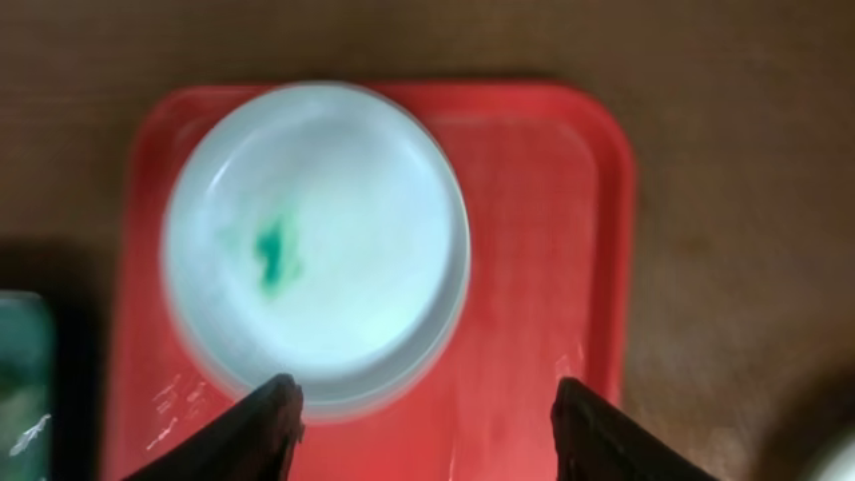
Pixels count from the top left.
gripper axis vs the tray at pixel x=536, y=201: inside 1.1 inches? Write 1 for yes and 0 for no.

0

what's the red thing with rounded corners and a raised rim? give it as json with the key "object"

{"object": "tray"}

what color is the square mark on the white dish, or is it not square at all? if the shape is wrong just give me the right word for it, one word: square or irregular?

irregular

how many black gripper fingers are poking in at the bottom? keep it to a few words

two gripper fingers

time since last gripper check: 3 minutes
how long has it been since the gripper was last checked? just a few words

3 minutes

